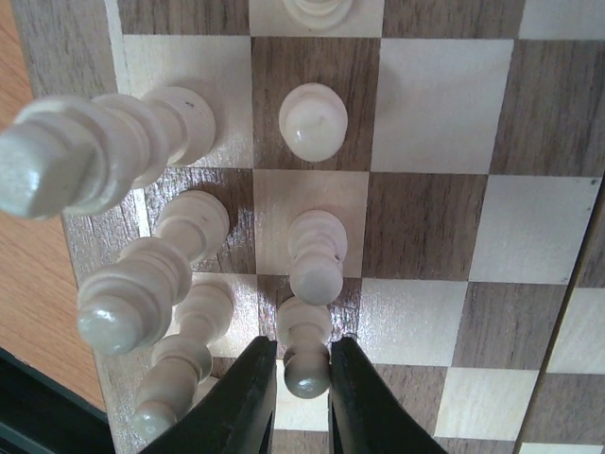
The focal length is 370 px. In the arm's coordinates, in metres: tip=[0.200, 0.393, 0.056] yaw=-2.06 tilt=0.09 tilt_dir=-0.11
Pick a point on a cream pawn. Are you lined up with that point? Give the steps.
Cream pawn: pixel (303, 363)
Where the gripper would land: (307, 357)
Error right in the image ≈ 0.000 m
Error up in the image ≈ 0.004 m
Image right, in the arm's axes = (cos(yaw), sin(yaw)) = (cos(-2.06), sin(-2.06)) = (-0.470, -0.883)
Image up, in the arm's axes = (-sin(yaw), cos(yaw)) = (0.883, -0.470)
Move = error right × image right + error up × image up = 0.000 × (-0.470, -0.883) + 0.004 × (0.883, -0.470) = (0.004, -0.002) m
Target = tip + move = (0.200, 0.393) + (0.004, -0.002) = (0.204, 0.391) m
Distance to move = √(0.004² + (-0.002)²) = 0.004 m
Lined up (within 0.02 m)? 0.004 < 0.02, so yes
